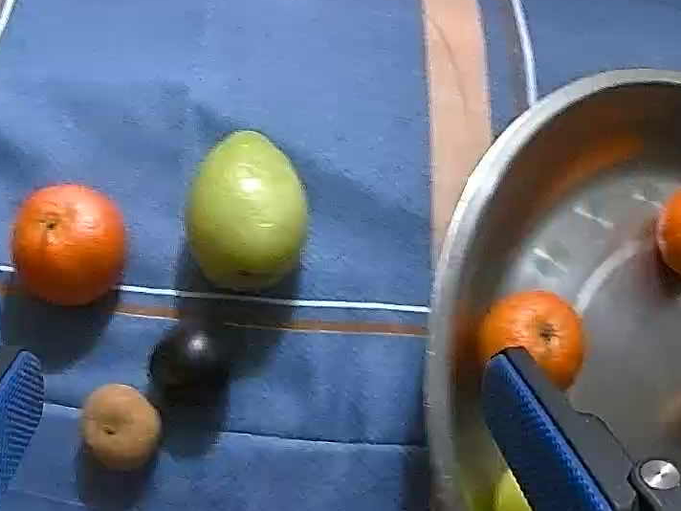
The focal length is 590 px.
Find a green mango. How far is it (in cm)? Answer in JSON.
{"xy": [248, 210], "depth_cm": 17.1}
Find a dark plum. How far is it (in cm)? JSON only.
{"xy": [190, 363], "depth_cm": 16.6}
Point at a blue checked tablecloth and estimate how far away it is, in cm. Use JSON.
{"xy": [166, 33], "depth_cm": 23.7}
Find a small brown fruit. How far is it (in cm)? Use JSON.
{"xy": [120, 427], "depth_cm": 15.8}
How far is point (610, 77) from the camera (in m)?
0.190
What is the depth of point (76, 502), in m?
0.166
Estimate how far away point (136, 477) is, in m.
0.170
